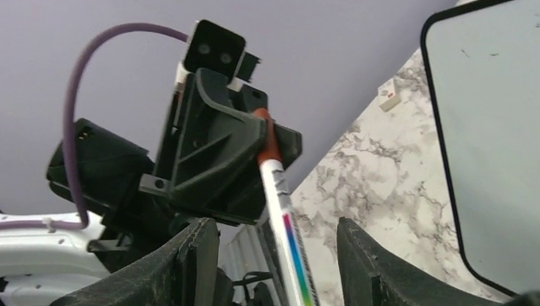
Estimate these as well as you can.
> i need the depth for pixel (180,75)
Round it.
30 cm
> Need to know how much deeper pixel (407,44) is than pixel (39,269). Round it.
31 cm
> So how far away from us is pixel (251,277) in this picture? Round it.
63 cm
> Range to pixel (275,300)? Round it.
54 cm
